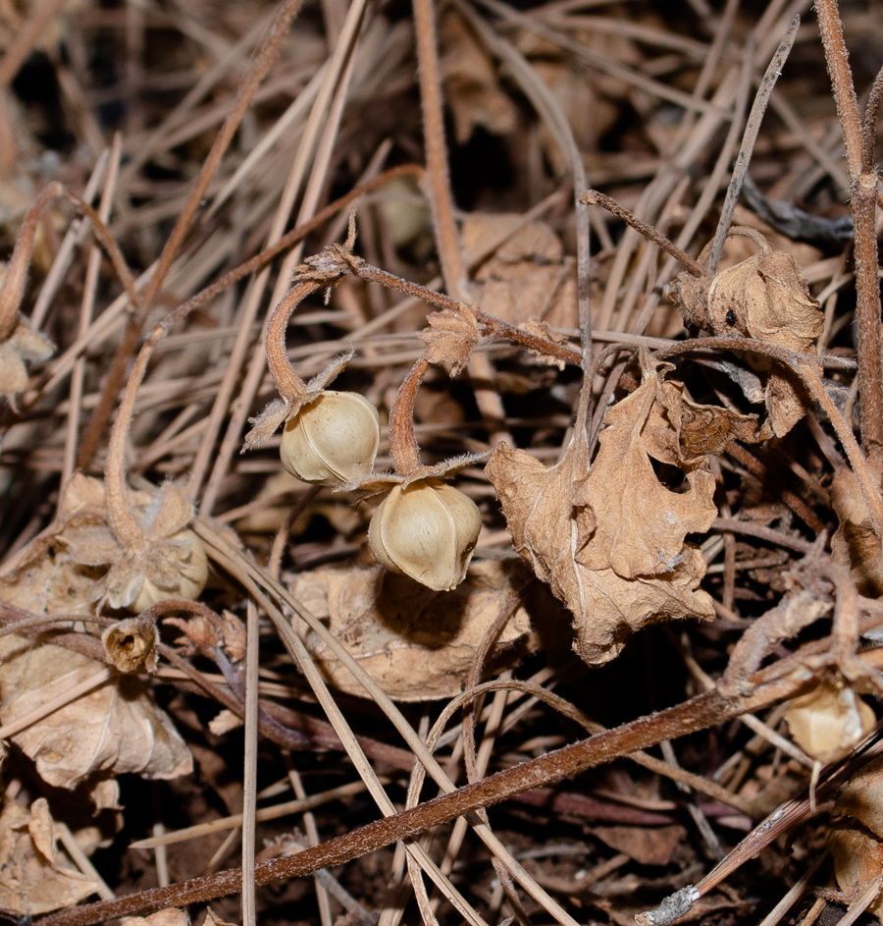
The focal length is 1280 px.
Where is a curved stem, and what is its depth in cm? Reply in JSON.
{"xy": [118, 459], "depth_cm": 7.6}
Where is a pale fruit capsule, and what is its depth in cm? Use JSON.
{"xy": [426, 532], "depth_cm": 6.5}
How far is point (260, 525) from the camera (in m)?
0.092
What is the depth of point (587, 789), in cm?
7.9
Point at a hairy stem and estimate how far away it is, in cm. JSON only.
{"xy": [406, 421], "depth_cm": 6.7}
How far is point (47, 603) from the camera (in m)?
0.079
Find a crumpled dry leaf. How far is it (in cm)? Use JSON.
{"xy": [608, 527], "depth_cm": 6.7}
